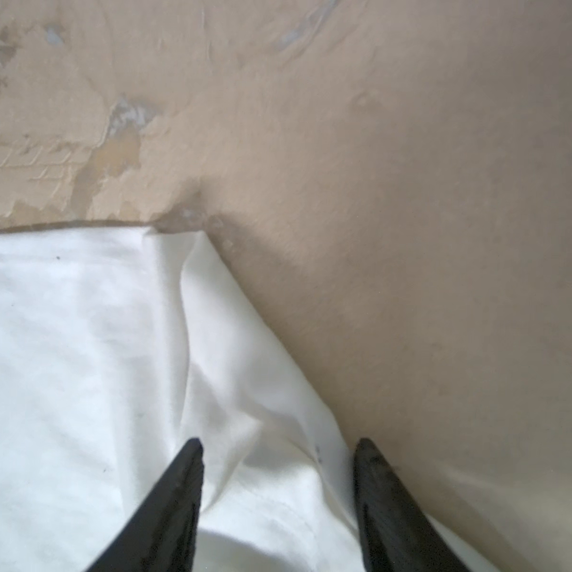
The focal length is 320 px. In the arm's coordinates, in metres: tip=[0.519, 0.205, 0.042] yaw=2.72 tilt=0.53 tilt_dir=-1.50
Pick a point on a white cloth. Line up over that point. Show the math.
White cloth: at (34, 360)
Where the gripper would land: (282, 454)
Error right in the picture ≈ -0.109 m
Error up in the picture ≈ 0.020 m
Picture right, in the arm's axes = (cos(yaw), sin(yaw)) = (cos(2.72), sin(2.72)) = (-0.912, 0.409)
Picture up, in the arm's axes = (-sin(yaw), cos(yaw)) = (-0.409, -0.912)
Move = error right × picture right + error up × picture up = -0.109 × (-0.912, 0.409) + 0.020 × (-0.409, -0.912) = (0.091, -0.063) m
Goal = tip + move = (0.519, 0.205) + (0.091, -0.063) = (0.610, 0.142) m
Length of the move = √(0.091² + (-0.063)²) = 0.111 m
Lined up already (within 0.02 m)? 0.111 ≥ 0.02, so no
